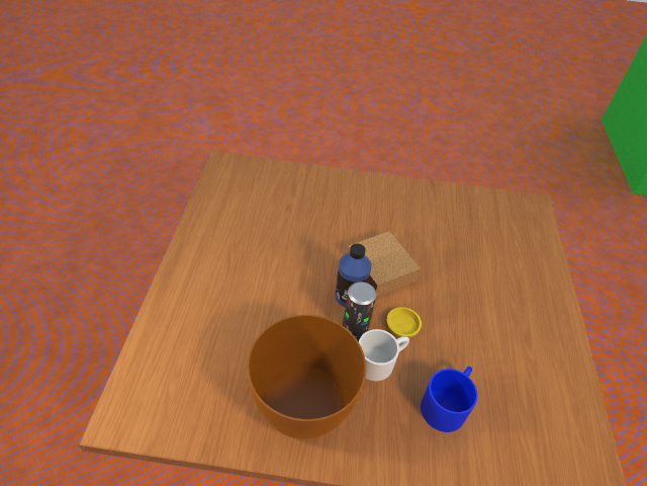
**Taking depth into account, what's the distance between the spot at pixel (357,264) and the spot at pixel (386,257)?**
146 millimetres

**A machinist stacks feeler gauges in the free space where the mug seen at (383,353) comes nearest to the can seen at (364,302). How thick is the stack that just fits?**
15 millimetres

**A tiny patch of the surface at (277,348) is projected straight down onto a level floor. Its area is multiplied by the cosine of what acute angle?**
78°

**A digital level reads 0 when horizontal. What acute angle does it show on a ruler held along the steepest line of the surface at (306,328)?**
85°

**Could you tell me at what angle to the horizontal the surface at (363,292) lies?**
0°

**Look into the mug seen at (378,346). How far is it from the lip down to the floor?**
59 millimetres

